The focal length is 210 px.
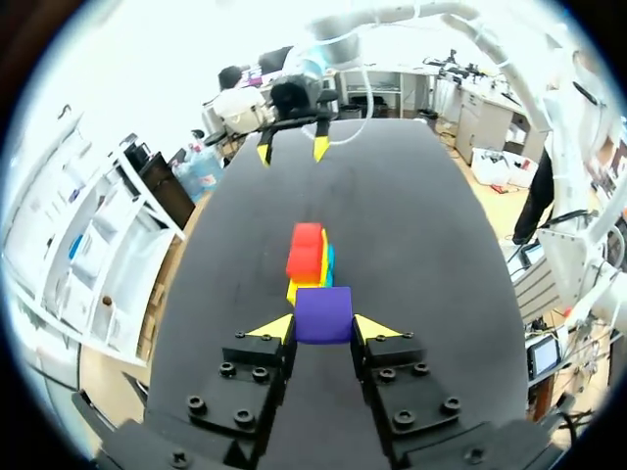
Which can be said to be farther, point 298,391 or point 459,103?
point 459,103

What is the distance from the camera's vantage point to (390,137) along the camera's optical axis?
555 mm

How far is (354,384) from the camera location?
221mm

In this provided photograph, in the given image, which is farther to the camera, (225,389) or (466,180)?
(466,180)

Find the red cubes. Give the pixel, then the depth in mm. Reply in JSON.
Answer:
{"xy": [307, 252], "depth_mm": 214}

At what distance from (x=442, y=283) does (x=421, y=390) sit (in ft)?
0.926

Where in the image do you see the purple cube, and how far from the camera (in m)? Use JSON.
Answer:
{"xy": [323, 313], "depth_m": 0.107}

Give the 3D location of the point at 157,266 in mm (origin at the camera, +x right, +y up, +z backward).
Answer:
(-1278, -210, -1203)

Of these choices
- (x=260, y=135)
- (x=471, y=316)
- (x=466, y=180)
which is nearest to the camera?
(x=471, y=316)

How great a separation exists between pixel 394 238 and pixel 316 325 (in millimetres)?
279

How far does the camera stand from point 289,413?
203 mm

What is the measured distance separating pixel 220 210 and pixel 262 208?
0.402 feet

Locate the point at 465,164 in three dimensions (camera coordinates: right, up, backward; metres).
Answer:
(1.441, 0.754, -1.620)

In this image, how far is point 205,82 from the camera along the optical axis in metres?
1.881

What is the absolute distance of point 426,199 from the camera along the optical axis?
390 mm

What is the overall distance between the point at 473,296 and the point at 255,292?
0.362 metres

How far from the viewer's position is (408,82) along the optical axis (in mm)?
1994

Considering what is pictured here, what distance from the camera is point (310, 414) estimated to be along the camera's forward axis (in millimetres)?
201

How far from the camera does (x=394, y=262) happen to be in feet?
1.050
